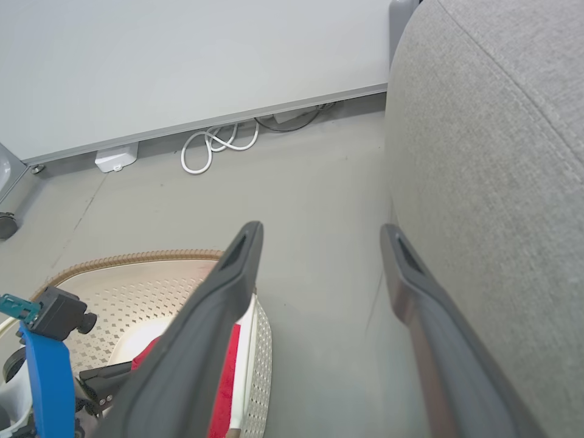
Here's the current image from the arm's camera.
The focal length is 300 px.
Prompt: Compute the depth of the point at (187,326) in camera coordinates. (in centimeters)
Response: 6.9

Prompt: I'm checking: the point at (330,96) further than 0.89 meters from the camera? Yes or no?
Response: No

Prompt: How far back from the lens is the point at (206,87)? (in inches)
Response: 24.7

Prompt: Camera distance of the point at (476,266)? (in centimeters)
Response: 14.7

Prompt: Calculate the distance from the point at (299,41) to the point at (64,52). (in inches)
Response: 17.2

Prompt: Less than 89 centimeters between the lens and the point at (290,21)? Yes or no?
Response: Yes

